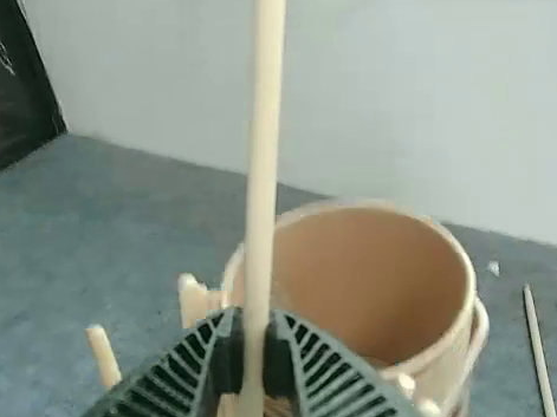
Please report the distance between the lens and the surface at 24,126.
About 0.669 m from the camera.
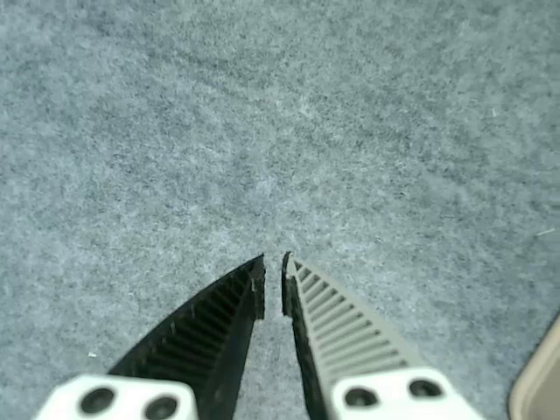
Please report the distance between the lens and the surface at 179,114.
About 0.145 m from the camera.
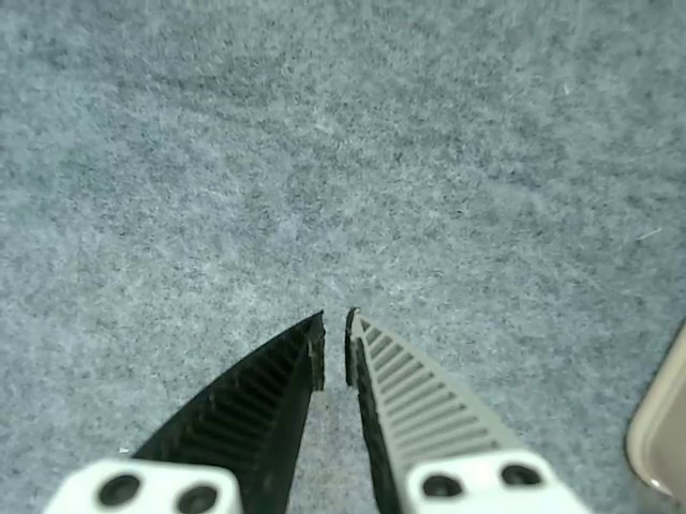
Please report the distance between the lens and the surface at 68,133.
About 0.142 m from the camera.
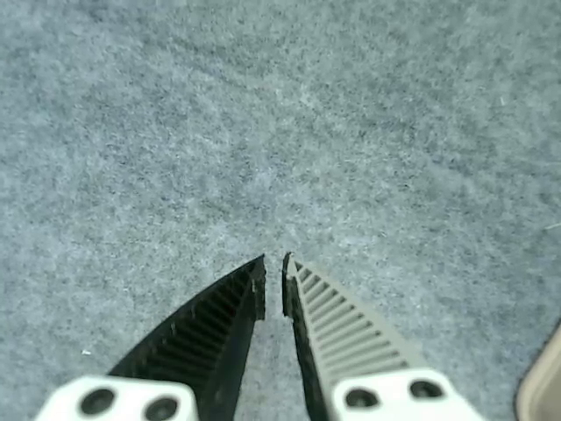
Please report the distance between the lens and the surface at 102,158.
About 0.143 m from the camera.
